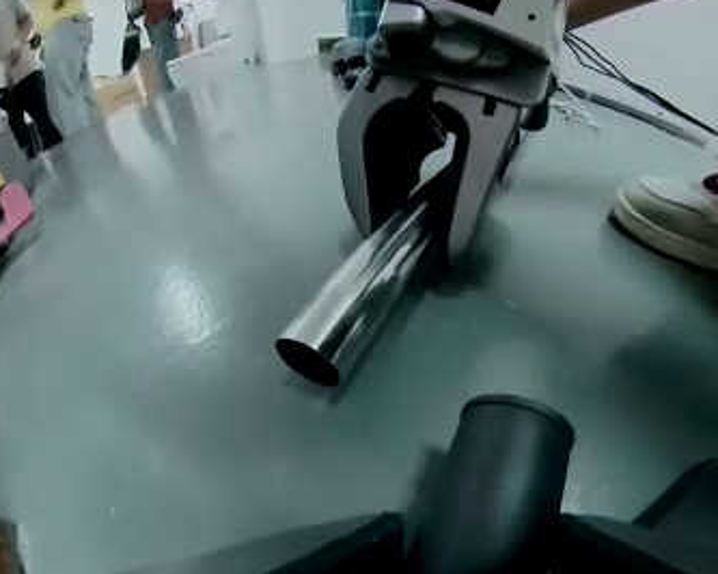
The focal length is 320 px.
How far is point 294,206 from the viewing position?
0.325 meters

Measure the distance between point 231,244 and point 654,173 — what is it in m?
0.569

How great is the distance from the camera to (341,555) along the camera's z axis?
60 mm

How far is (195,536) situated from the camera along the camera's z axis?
4.71 inches

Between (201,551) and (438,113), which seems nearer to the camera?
(201,551)

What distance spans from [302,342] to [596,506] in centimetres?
14.4

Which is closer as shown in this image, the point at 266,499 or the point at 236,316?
the point at 266,499

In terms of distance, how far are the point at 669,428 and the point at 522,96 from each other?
0.651 feet

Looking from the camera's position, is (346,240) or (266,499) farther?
(346,240)

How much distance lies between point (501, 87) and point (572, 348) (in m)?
0.153

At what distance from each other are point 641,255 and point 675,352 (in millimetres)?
117

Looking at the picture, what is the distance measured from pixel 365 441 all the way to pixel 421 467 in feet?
0.094

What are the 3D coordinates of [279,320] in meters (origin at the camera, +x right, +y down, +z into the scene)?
(-0.049, 0.020, 0.210)

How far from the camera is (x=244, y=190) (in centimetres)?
37.3

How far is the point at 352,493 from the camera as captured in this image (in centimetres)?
12.3

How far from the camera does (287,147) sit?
0.469 meters

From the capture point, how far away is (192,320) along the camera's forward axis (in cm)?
22.5

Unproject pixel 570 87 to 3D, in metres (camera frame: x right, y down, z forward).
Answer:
(0.577, -0.655, 0.815)

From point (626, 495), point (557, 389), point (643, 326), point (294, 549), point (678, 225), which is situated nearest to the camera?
point (294, 549)

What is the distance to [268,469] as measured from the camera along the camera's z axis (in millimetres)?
138

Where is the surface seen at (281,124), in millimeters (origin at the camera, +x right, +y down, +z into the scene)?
(-143, -280, 583)

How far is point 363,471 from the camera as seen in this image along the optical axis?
12.9cm

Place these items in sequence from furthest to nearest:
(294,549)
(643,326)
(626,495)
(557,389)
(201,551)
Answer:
1. (643,326)
2. (557,389)
3. (201,551)
4. (626,495)
5. (294,549)
